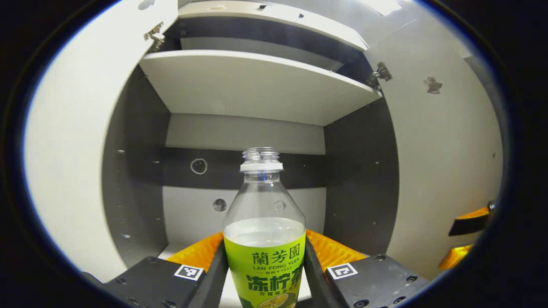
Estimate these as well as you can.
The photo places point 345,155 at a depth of 42.8 centimetres.
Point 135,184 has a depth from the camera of 20.7 centimetres.
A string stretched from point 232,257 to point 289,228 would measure 5.2 centimetres.
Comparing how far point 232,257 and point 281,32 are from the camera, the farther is point 281,32.
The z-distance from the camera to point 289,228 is 10.0 centimetres.
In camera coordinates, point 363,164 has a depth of 36.1 centimetres.
